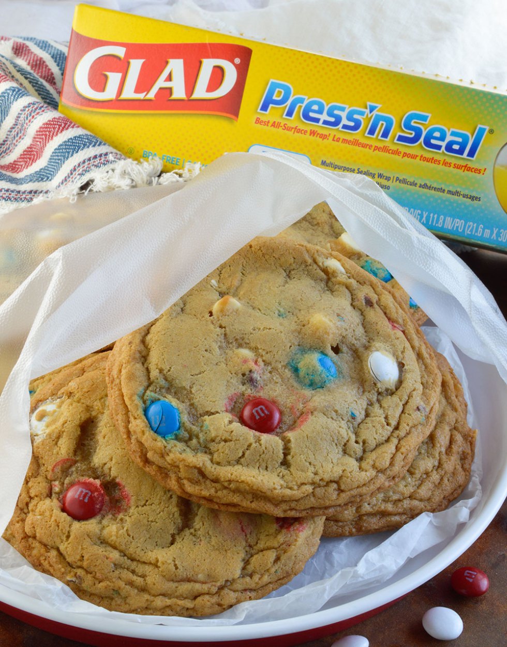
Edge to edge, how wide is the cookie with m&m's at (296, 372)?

10.1 cm

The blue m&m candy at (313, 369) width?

1.5 cm

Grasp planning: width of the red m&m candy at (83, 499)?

1.3 cm

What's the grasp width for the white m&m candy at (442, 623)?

1.3 cm

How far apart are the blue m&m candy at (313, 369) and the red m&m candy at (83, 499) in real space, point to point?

8.0 cm

